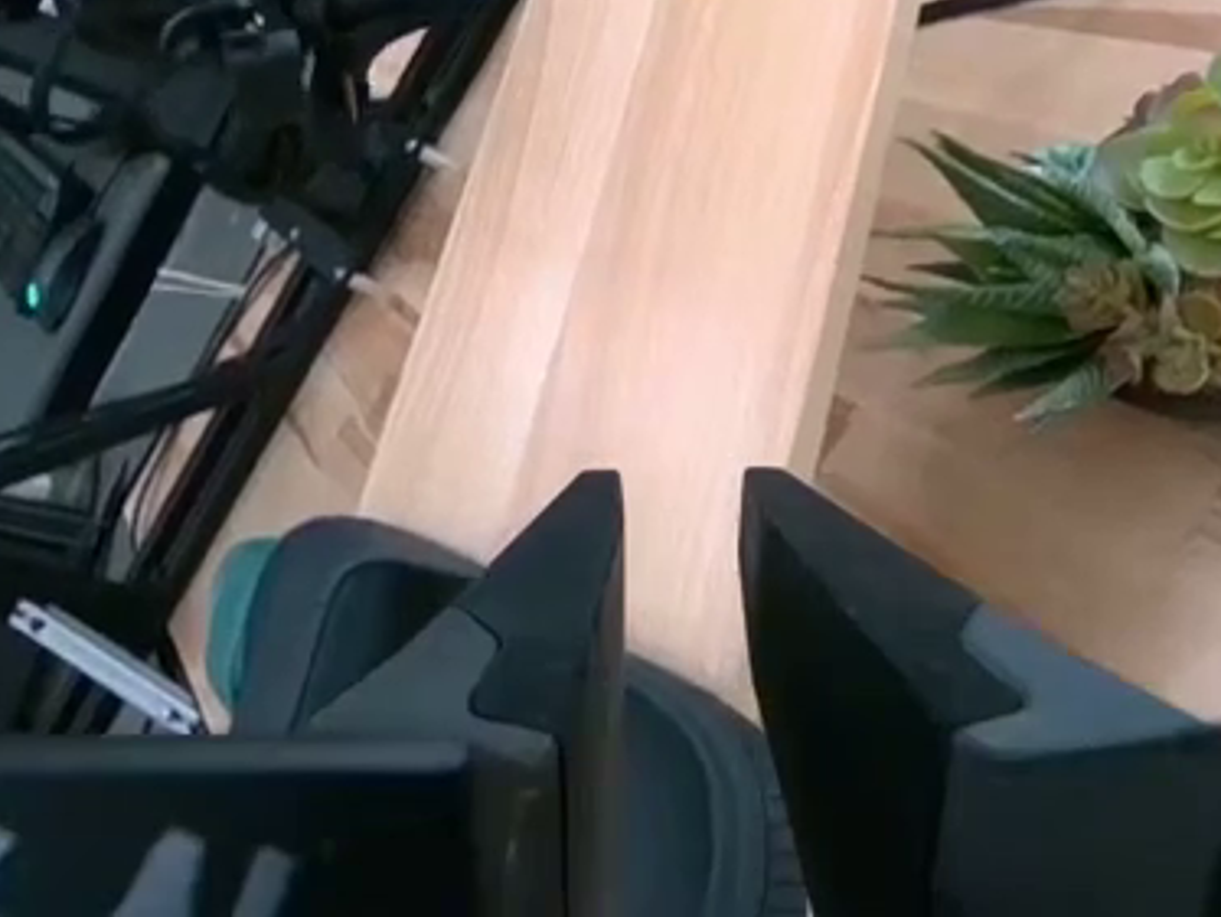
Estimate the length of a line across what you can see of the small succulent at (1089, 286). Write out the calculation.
True size ≈ 8.3 cm
Edge pixels: (913, 271), (1209, 297)
Size in pixels = sqrt((1209 - 913)^2 + (297 - 271)^2) = 297 px
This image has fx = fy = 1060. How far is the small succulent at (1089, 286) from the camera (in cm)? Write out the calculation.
Depth = focal length * true size / size in pixels = 1060 * 8.3 / 297 = 29.6 cm
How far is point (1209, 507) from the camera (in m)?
0.340
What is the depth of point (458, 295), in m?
0.420
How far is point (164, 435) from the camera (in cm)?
93.7
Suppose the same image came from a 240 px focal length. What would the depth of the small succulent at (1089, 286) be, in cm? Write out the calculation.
Depth = focal length * true size / size in pixels = 240 * 8.3 / 297 = 6.7 cm
